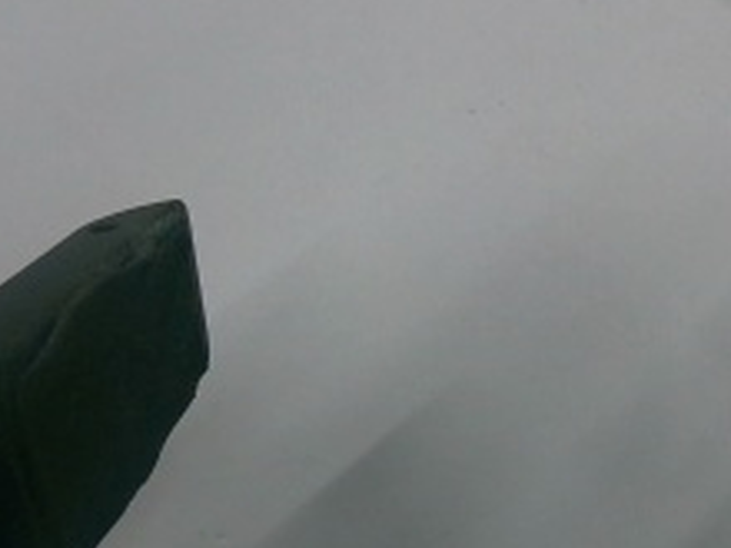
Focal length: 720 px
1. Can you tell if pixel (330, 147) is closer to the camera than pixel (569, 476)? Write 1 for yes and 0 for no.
0
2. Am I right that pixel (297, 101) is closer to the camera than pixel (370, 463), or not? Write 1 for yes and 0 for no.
0
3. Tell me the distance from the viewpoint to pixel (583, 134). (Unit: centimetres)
14.9 centimetres
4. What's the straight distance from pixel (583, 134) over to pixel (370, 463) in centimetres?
8.2 centimetres
